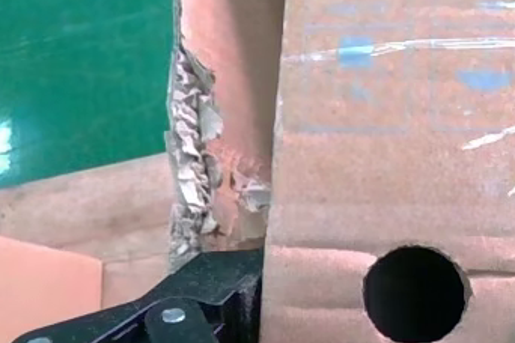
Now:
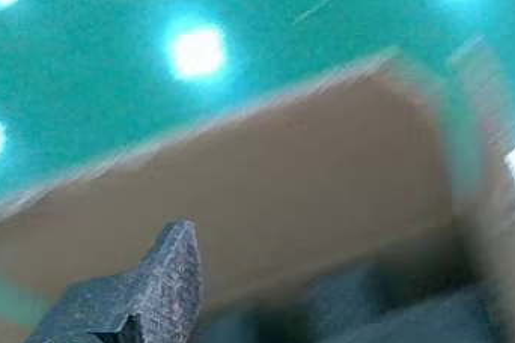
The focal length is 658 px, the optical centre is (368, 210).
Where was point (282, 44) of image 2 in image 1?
out of view
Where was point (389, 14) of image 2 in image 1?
out of view
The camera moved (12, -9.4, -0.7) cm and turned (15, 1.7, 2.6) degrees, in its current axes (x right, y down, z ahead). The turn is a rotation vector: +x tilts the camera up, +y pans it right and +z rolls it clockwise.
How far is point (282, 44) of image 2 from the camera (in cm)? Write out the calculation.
Same point in image 1: out of view, so can't triangulate
Estimated depth ≈ 53.5 cm
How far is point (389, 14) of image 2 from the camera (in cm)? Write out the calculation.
Same point in image 1: out of view, so can't triangulate
Estimated depth ≈ 51.4 cm
